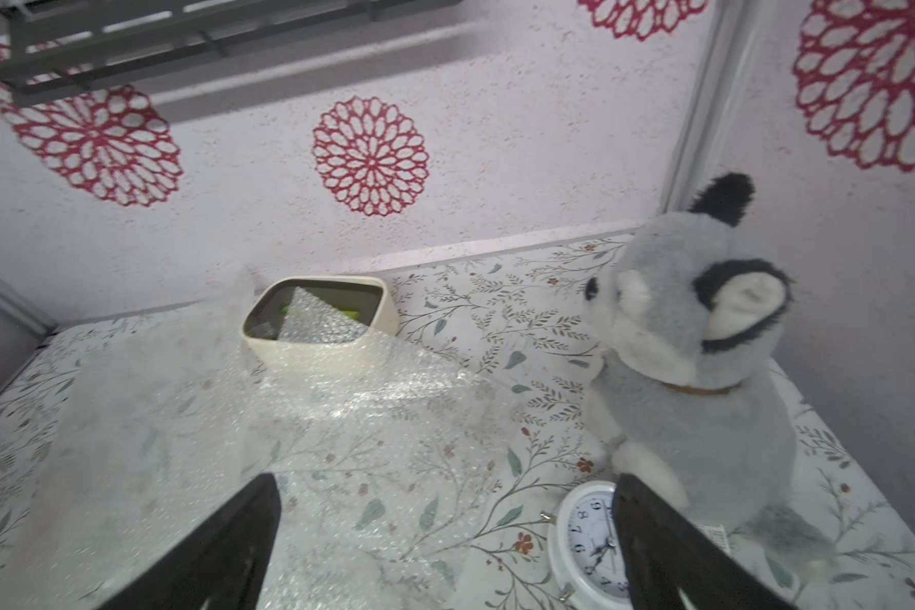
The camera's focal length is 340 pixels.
1. Please report the up or down distance, in the wrist camera image, between the gripper's pointing line and the white alarm clock. Use centimetres. Roughly is fine.
down 19 centimetres
2. How far do I need to slide sideways to line up with the grey plush dog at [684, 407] in centimetres? Roughly is fine.
right 17 centimetres
3. Where is the white alarm clock left-right relative to the gripper fingers, and how far in centimetres? Roughly is fine.
right 11 centimetres
4. From where this photo was taken, how far away is the grey plush dog in centimetres? Roughly is fine.
about 24 centimetres
5. Can you tell how far the white alarm clock is from the camera in centimetres? Roughly is fine.
about 27 centimetres
